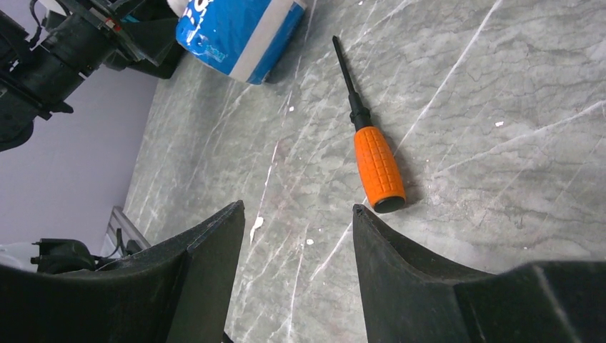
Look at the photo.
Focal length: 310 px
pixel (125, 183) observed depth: 75 cm
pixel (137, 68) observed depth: 60 cm
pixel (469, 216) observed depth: 19 cm
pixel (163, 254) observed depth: 8 cm
